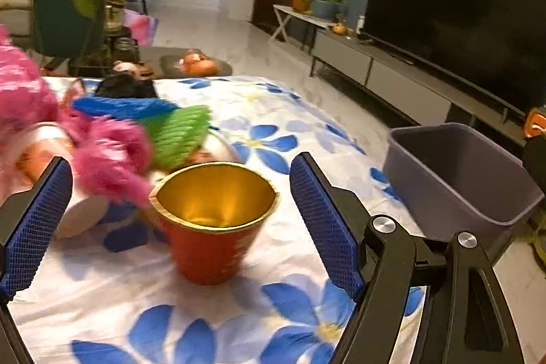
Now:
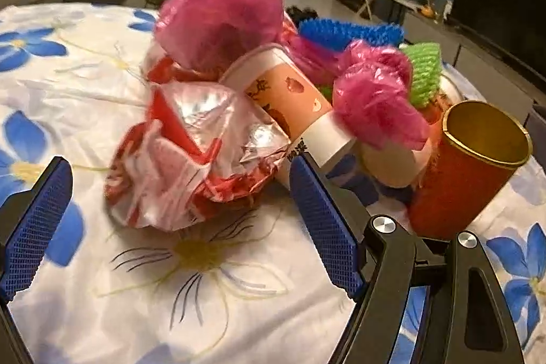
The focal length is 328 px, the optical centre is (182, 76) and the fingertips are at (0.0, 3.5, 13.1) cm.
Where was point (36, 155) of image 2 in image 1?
out of view
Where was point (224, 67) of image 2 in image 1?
[6, 142]
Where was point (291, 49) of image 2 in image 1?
[68, 122]
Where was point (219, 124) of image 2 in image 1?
out of view
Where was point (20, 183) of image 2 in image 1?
out of view
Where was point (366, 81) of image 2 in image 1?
[88, 155]
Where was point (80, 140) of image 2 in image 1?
out of view
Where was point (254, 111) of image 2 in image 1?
[16, 176]
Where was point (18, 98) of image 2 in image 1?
out of view
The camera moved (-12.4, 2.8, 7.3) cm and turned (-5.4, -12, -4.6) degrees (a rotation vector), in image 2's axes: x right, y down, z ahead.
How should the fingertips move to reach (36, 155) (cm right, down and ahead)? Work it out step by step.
In image 1: out of view, so can't triangulate
Depth ≈ 18.1 cm
Right of the camera ≈ -8.9 cm
Down from the camera ≈ 4.8 cm
From the fingertips = (right, down, depth) − fingertips = (-8.9, 4.8, 18.1) − (0.0, 3.5, 13.1) = (-8.9, 1.3, 5.0) cm
Between the fingers? no
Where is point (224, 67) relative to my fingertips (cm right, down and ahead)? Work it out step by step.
In image 1: (6, 142)
Lens distortion: too large to triangulate
Depth ≈ 20.4 cm
Right of the camera = (x − centre x) × depth / focal length = (224 − 182) × 20.4 / 328 = 2.6 cm
Down from the camera = (y − centre y) × depth / focal length = (67 − 76) × 20.4 / 328 = -0.6 cm
From the fingertips = (right, down, depth) − fingertips = (2.6, -0.6, 20.4) − (0.0, 3.5, 13.1) = (2.6, -4.1, 7.3) cm
Between the fingers? no
